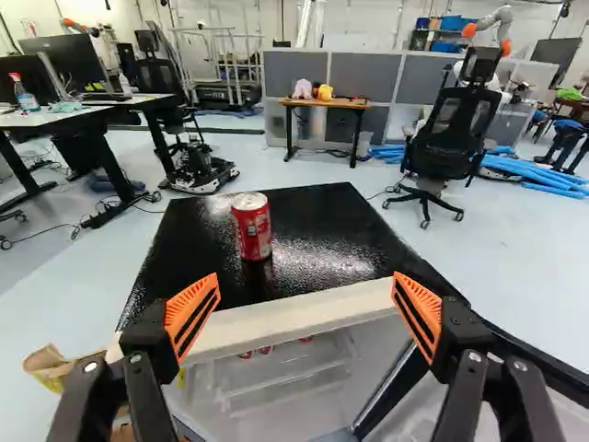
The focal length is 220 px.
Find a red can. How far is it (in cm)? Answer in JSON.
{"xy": [250, 209], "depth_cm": 31.9}
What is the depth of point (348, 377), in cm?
68.9
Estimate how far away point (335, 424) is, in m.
0.80
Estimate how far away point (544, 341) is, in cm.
107.5
